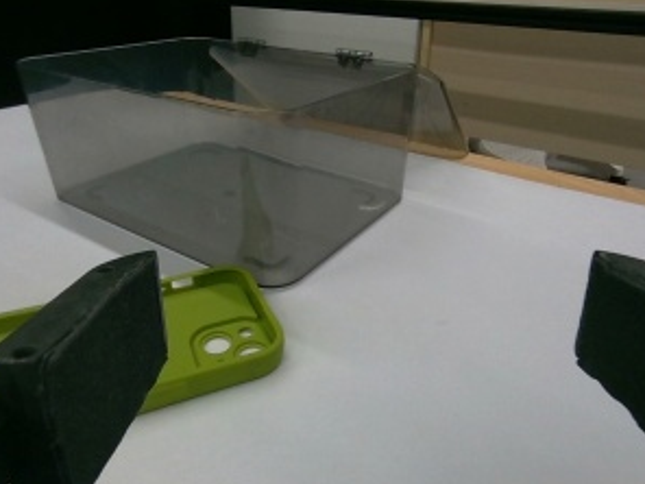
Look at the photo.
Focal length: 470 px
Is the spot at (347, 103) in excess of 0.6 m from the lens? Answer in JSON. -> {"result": false}
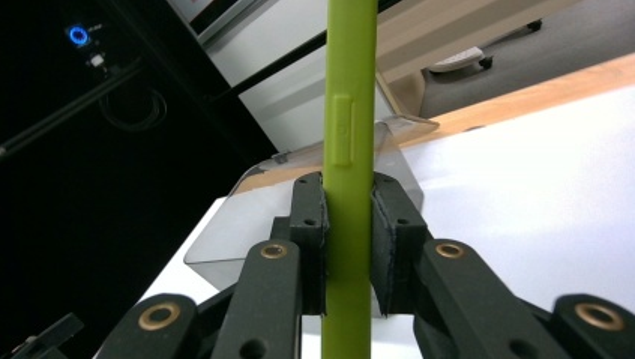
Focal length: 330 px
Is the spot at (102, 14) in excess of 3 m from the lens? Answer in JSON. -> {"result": false}
